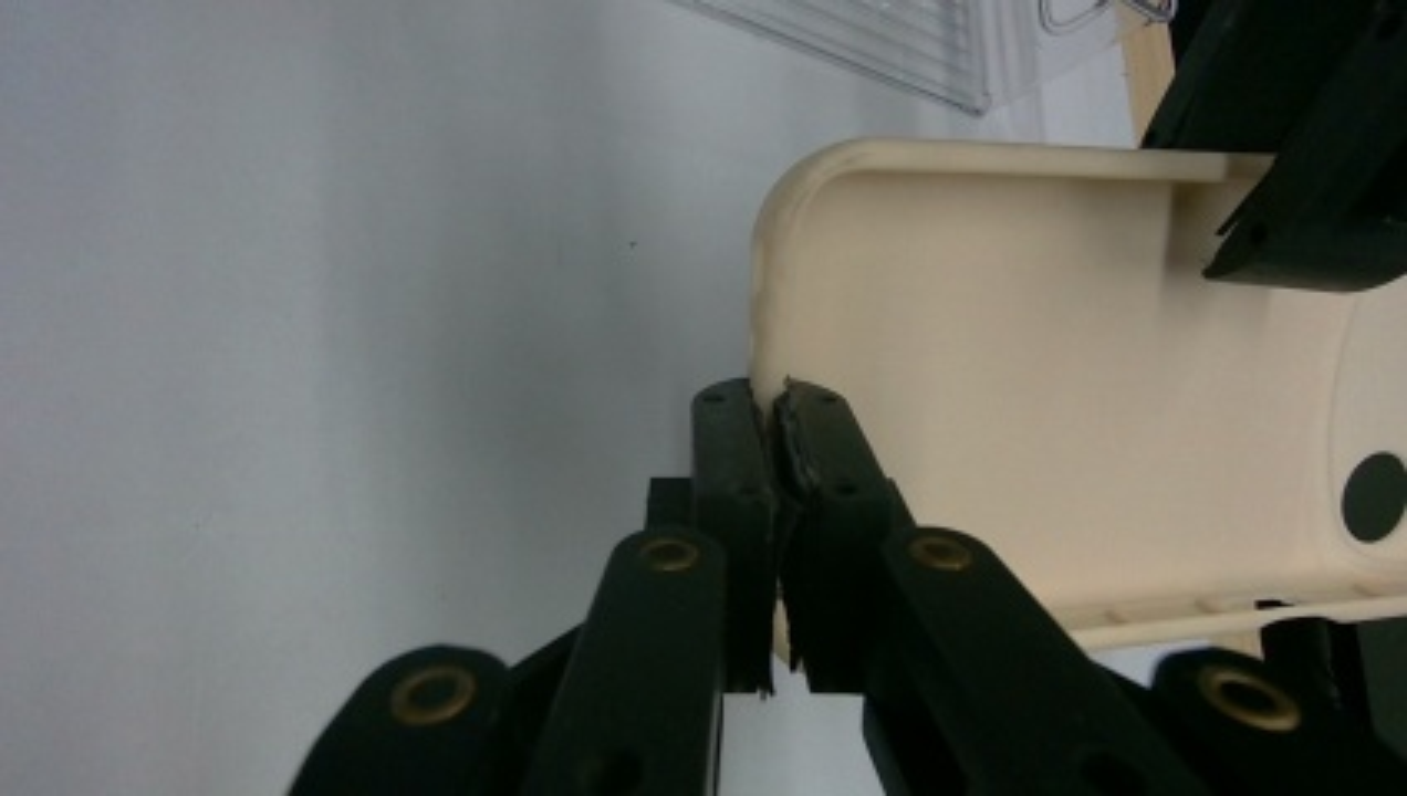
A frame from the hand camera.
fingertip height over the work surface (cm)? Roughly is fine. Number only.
9
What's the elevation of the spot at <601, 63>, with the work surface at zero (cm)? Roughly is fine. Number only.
0
